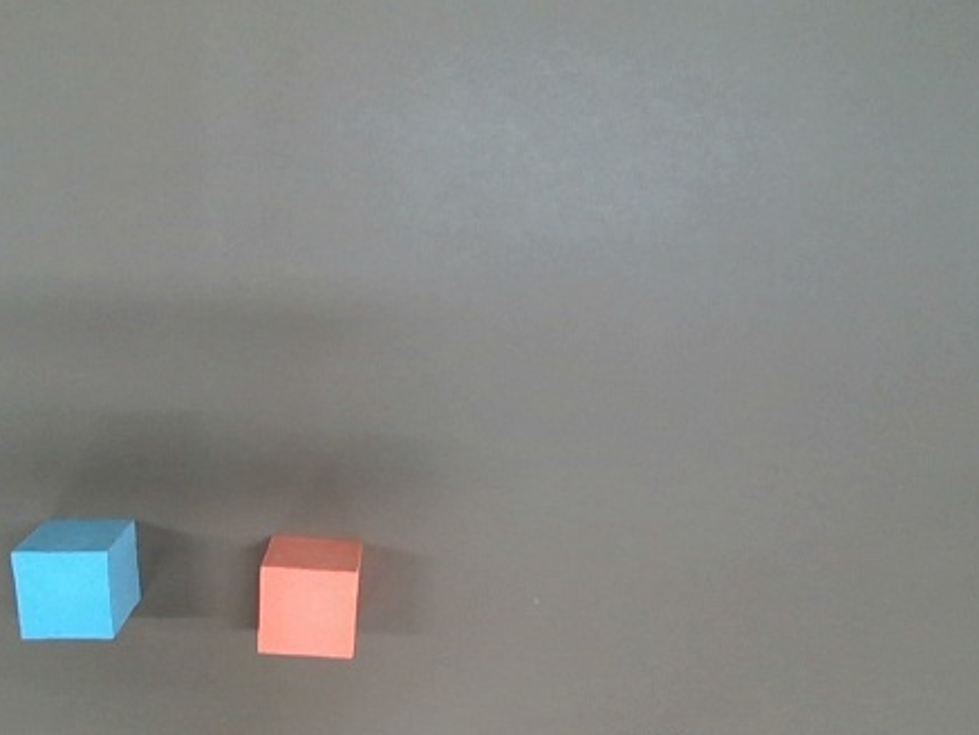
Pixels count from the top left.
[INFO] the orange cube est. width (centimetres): 6.4
